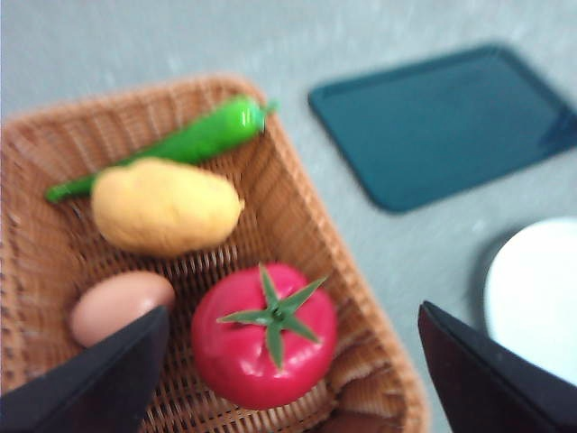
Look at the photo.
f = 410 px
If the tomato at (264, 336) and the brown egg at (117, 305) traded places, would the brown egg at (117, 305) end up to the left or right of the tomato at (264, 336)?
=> Right
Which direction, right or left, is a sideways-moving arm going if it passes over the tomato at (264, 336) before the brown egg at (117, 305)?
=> Left
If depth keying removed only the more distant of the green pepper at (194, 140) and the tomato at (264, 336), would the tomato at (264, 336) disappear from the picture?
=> No
